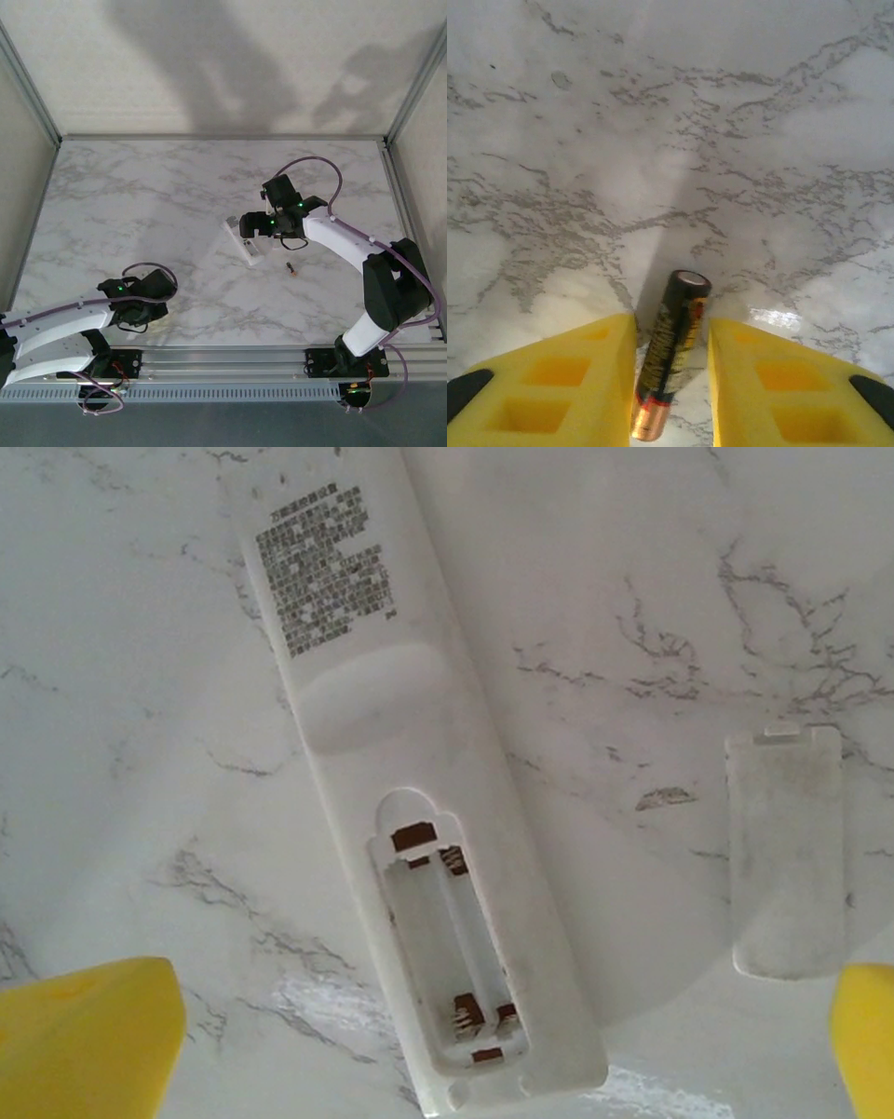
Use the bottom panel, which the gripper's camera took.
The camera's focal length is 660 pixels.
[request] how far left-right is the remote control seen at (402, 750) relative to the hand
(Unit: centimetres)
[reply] left by 2.6
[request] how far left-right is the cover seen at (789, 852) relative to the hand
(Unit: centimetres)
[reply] right by 6.5
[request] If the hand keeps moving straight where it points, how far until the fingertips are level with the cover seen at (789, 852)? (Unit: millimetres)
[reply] 59
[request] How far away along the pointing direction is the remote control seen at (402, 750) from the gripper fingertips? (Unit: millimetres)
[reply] 77
